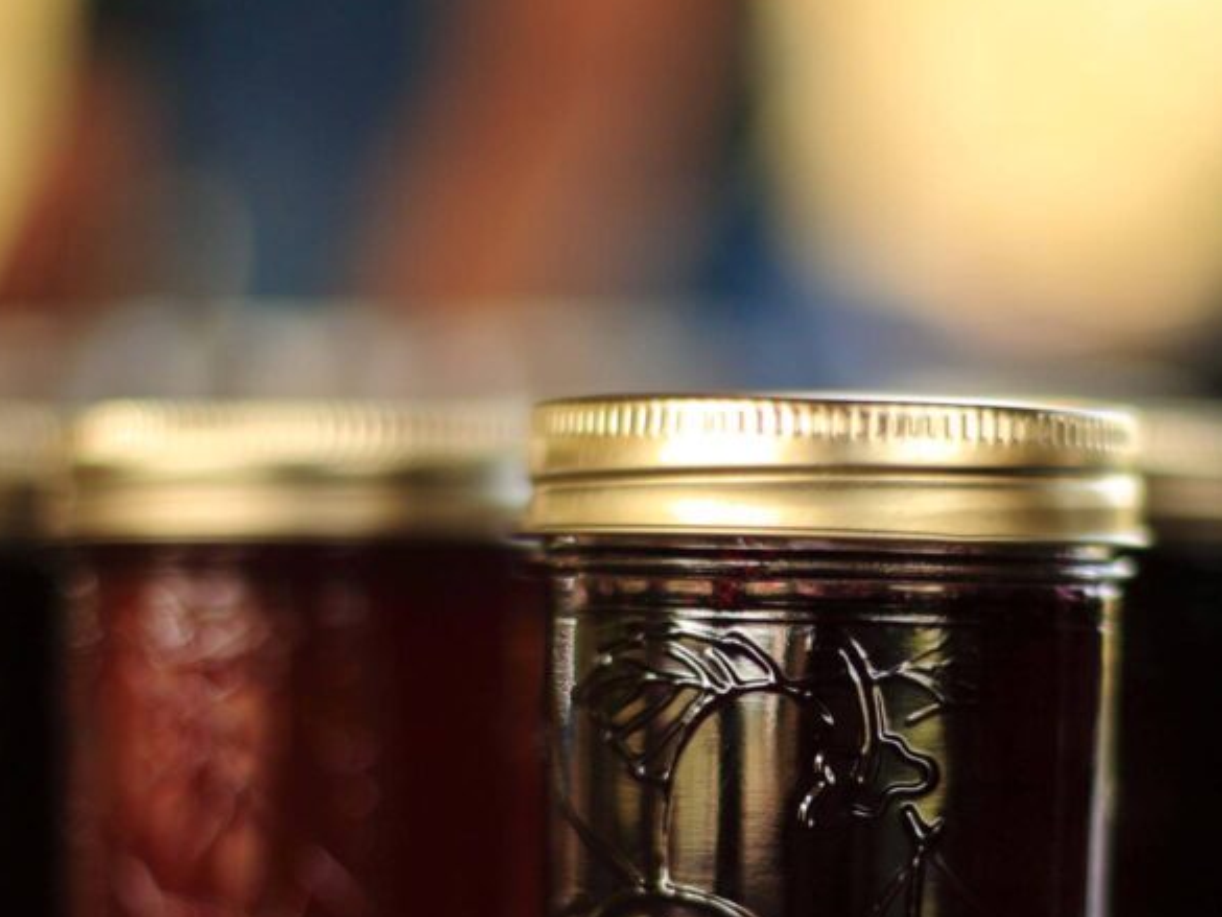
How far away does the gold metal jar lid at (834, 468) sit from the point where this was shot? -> 40.8 centimetres.
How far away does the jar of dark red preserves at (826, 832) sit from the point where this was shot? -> 40.9 centimetres.
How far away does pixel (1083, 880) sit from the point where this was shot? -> 42.9 centimetres.
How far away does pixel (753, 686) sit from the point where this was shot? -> 41.0 centimetres.
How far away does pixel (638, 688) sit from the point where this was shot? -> 41.8 centimetres.
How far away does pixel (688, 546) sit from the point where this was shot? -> 41.4 centimetres.
